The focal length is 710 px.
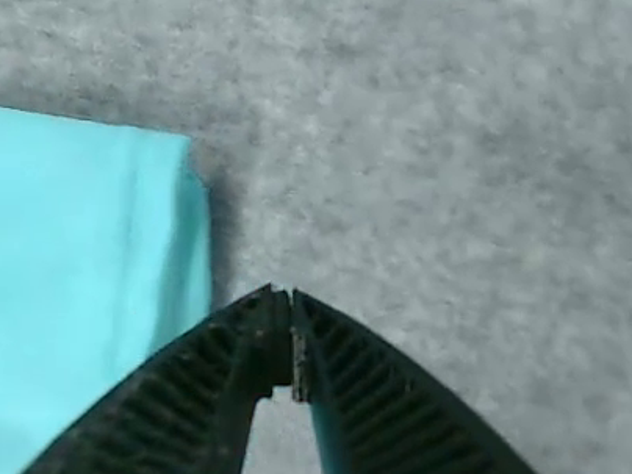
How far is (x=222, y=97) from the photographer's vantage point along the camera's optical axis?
21.9 centimetres

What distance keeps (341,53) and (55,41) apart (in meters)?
0.086

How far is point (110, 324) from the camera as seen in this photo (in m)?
0.222

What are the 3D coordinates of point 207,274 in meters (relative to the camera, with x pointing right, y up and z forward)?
(-0.034, -0.012, 0.222)

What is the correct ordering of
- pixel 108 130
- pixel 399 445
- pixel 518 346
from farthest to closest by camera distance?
pixel 518 346, pixel 108 130, pixel 399 445

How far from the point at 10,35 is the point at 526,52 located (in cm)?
16.1

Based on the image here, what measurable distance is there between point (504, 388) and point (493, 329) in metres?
0.021

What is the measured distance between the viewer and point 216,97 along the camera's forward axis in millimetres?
219

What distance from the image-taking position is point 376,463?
0.296ft

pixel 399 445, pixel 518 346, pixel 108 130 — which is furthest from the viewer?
pixel 518 346

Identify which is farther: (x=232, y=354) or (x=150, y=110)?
(x=150, y=110)

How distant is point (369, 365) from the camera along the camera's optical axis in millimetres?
111

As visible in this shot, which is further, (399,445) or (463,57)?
(463,57)

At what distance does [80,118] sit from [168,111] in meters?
0.026

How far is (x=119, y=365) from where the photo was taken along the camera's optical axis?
0.222 m

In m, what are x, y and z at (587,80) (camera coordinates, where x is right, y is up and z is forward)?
(0.091, 0.053, 0.235)

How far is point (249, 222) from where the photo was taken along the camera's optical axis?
0.225 metres

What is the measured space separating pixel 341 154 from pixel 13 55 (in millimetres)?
102

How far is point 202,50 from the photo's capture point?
217 mm

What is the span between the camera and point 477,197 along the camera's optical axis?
235 millimetres

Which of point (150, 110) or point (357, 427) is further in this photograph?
point (150, 110)

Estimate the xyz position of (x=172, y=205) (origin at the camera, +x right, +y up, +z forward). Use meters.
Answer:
(-0.042, 0.009, 0.210)

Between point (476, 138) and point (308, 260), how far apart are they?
6.8cm
